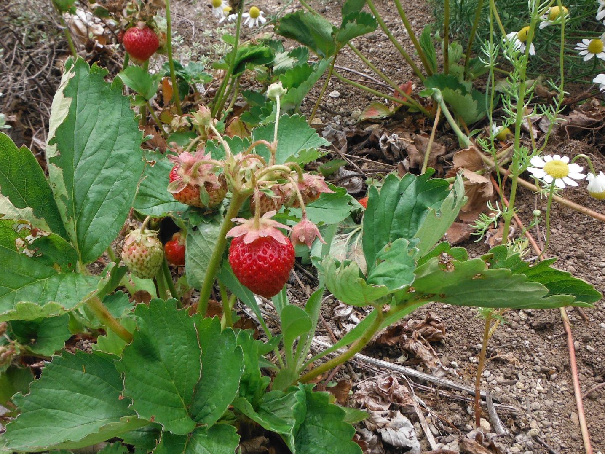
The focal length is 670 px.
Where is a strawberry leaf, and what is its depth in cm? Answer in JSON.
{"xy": [93, 156], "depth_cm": 23.4}
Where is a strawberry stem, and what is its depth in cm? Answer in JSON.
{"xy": [219, 250], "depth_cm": 23.9}
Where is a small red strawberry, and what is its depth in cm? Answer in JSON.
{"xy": [261, 254], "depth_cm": 21.6}
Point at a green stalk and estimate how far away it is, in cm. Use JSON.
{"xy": [519, 119], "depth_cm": 29.2}
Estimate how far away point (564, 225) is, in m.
0.372
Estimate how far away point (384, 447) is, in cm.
28.7
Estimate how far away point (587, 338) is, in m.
0.323
